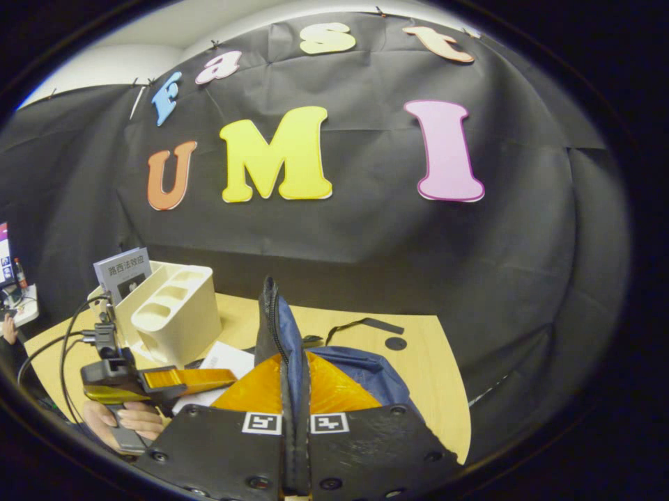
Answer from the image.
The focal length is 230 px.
What distance is the point at (168, 124) from the camera at?
66.0 centimeters

Is the point at (442, 273) more than 24 centimeters from where the picture was taken? Write 1 for yes and 0 for no.
1

Distance of the point at (449, 331) from the lens?
58.2 centimeters

